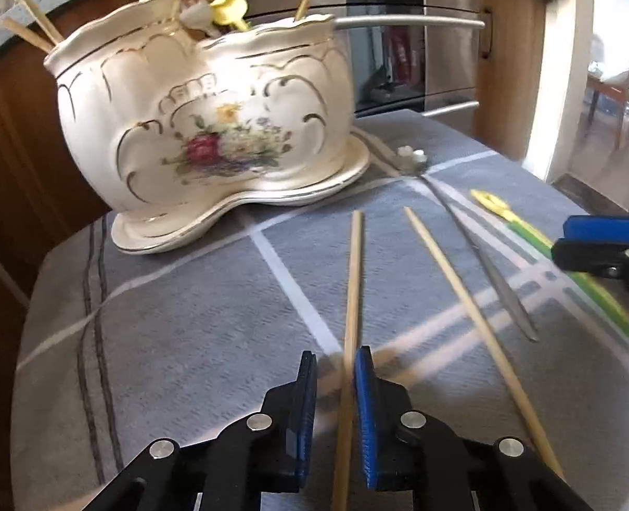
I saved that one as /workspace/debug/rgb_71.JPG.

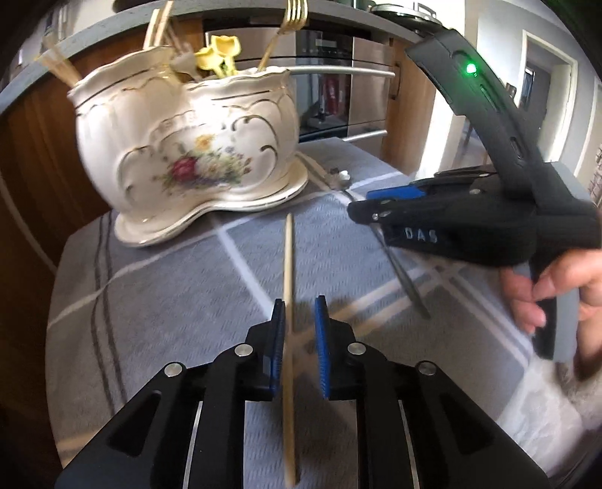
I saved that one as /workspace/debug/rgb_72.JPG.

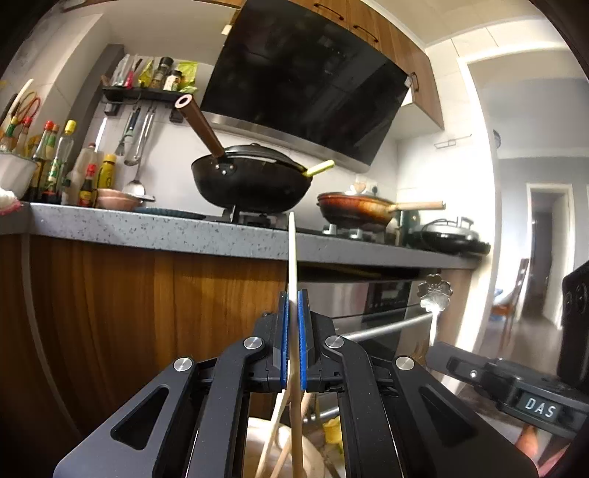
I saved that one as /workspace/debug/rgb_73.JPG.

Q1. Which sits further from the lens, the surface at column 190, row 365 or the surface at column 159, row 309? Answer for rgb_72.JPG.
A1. The surface at column 159, row 309.

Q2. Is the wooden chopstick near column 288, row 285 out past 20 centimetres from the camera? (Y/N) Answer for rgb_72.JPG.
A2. N.

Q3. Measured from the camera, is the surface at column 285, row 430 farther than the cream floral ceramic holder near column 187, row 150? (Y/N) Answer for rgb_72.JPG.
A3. N.

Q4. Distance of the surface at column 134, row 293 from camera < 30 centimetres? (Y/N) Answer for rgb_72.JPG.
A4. Y.

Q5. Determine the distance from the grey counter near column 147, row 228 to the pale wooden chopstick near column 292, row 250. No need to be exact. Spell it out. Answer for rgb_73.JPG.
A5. Twenty-one centimetres.

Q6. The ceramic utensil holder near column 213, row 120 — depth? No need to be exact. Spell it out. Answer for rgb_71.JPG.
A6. Fifteen centimetres.

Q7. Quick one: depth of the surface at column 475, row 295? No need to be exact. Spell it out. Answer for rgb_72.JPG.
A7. Fourteen centimetres.

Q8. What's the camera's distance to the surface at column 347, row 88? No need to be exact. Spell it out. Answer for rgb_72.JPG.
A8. Fifty-three centimetres.

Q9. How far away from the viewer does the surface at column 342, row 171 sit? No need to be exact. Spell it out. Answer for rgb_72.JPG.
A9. Twenty-three centimetres.

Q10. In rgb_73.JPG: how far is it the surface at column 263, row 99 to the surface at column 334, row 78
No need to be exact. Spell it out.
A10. Thirty-three centimetres.

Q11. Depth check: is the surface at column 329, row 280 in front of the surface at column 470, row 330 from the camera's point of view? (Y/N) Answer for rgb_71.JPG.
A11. N.

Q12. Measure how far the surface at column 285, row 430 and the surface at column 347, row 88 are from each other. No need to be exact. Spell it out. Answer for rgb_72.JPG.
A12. Seventy-one centimetres.

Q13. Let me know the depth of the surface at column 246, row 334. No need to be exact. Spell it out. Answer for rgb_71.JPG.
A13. Fifteen centimetres.

